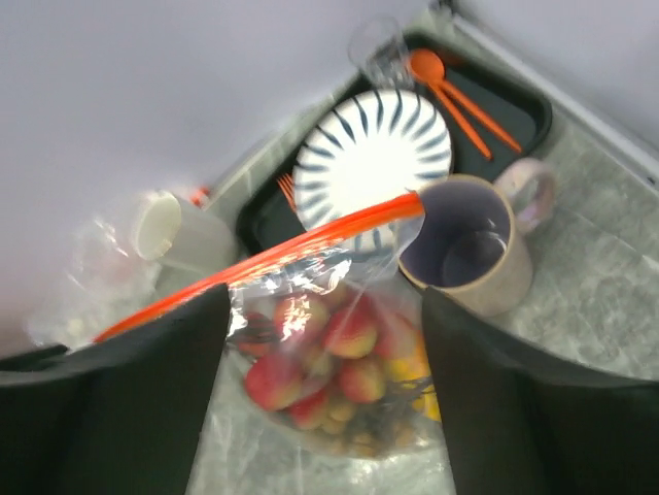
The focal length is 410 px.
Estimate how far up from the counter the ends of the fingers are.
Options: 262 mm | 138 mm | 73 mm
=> 262 mm
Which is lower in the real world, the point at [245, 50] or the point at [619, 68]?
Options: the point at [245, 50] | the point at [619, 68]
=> the point at [619, 68]
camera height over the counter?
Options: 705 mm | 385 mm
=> 385 mm
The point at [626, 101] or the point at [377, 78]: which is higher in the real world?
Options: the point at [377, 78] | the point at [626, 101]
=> the point at [377, 78]
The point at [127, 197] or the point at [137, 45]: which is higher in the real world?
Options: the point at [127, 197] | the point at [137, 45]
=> the point at [137, 45]
